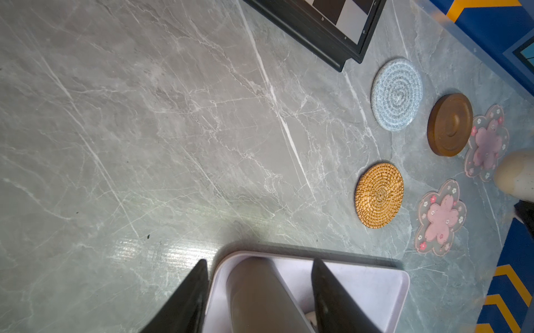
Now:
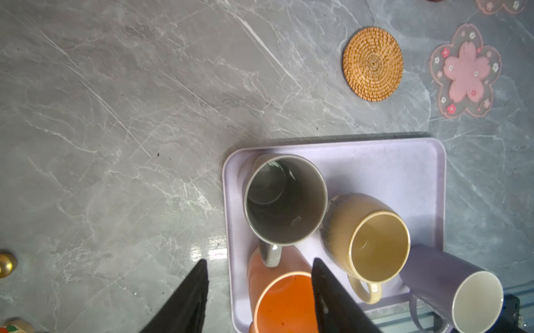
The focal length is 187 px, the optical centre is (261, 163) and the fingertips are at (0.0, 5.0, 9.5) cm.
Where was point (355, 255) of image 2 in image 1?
out of view
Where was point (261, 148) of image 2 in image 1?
[262, 255]
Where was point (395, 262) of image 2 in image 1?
out of view
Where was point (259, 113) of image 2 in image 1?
[269, 215]
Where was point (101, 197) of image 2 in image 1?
[59, 273]
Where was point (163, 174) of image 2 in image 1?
[146, 259]
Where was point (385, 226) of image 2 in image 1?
out of view
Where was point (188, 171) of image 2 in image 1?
[177, 260]
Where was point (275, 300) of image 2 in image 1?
out of view
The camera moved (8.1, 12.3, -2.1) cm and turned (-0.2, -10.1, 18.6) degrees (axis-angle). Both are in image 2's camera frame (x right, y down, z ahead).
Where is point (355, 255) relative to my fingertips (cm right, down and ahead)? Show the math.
In image 1: out of view, so can't triangulate
Estimated depth ≈ 26.2 cm
Right of the camera ≈ 13.3 cm
Down from the camera ≈ 12.0 cm
Offset = (right, down, depth) - fingertips = (13.3, 12.0, 26.2) - (0.0, 5.0, 9.5) = (13.3, 7.0, 16.7) cm
If I closed now, would that point be between the fingertips? no
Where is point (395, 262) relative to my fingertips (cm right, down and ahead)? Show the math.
In image 1: out of view, so can't triangulate
Estimated depth ≈ 23.5 cm
Right of the camera ≈ 17.0 cm
Down from the camera ≈ 11.7 cm
Offset = (right, down, depth) - fingertips = (17.0, 11.7, 23.5) - (0.0, 5.0, 9.5) = (17.0, 6.7, 14.0) cm
If I closed now, would that point be between the fingertips? no
